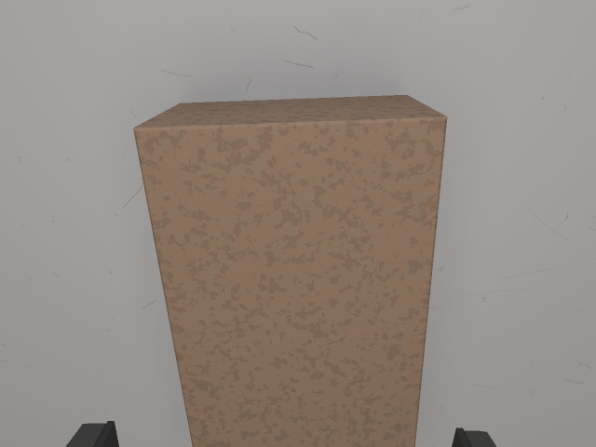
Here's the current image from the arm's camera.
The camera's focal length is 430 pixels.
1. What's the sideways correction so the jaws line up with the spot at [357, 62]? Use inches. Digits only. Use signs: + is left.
-1.0
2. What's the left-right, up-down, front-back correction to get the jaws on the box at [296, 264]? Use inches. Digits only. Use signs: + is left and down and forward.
-0.1, -1.9, 1.0
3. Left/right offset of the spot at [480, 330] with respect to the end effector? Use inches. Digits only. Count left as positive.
-3.6
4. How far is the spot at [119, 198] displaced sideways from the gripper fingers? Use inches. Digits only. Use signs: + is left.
2.8
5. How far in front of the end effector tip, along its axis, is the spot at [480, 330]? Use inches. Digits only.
2.9
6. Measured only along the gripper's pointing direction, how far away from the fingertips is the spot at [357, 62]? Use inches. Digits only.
3.0
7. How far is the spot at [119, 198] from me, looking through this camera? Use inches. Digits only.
7.1
